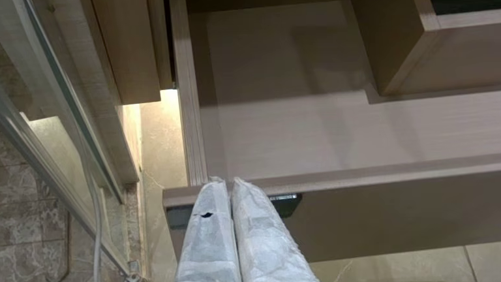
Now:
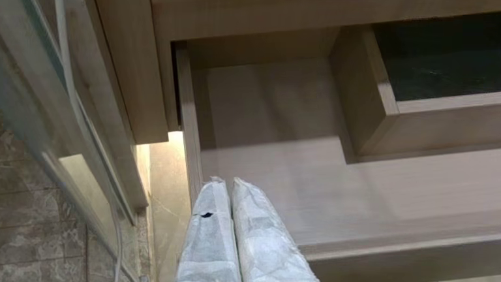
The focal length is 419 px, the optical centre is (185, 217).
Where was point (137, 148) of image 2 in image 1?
[124, 109]
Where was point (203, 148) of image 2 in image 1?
[202, 110]
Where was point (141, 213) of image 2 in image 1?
[131, 190]
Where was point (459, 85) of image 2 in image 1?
hidden
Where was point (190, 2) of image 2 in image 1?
out of view
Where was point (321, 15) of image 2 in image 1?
out of view
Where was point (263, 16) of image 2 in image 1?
out of view
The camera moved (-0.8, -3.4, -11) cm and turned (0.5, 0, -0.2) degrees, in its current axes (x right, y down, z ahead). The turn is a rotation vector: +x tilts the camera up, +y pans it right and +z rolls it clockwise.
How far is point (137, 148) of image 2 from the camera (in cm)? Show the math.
Same point in image 1: (124, 109)
Lens distortion: small
With the camera's turn undone = (124, 109) rotated by (-0.5, 0, 0.2) degrees = (125, 113)
Parallax in y = 113 - 148 = -35 px
Pixels from centre = 113 - 217 = -104 px
Depth = (focal length * move down - pixels from centre * move ahead) / parallax = (419 * (-3.4) - (-104) * (-11)) / (-35) = (-1424.6 - 1144) / (-35) = -2568.6 / (-35) = 73.4 cm
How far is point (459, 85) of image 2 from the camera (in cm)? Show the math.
Same point in image 1: hidden, so can't triangulate
Estimated depth: about 73.5 cm
